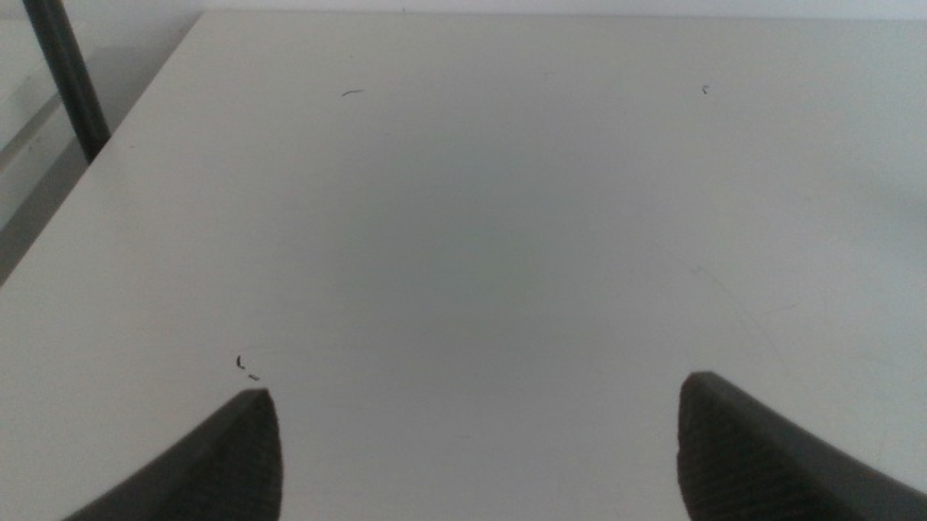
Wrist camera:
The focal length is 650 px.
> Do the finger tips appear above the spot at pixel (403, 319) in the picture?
No.
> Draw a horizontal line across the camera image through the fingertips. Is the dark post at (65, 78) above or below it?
The dark post at (65, 78) appears above the fingertips in the camera image.
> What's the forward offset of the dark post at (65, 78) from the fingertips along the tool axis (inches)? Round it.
Still 12 inches.
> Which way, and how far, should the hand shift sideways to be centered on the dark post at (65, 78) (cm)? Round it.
Looks like 24 centimetres to the left.
